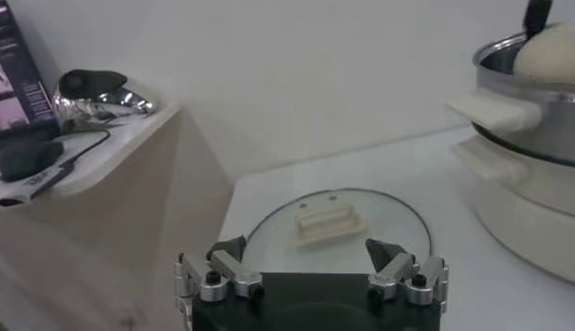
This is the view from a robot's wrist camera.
distance from camera to the spot at pixel (249, 309)? No need to be exact. Tell me briefly. -> 14 centimetres.
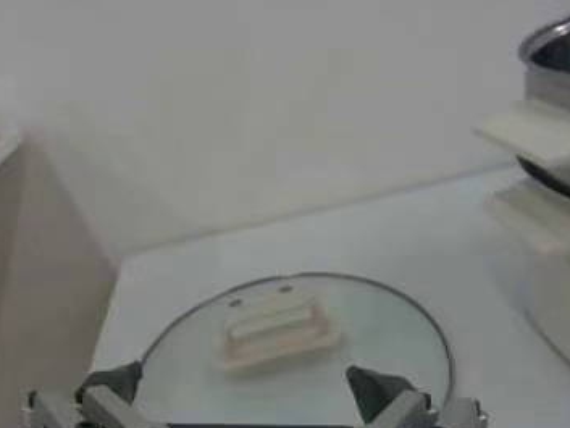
distance from camera to the spot at pixel (33, 364)? No need to be exact. Tell me briefly. -> 79 centimetres.
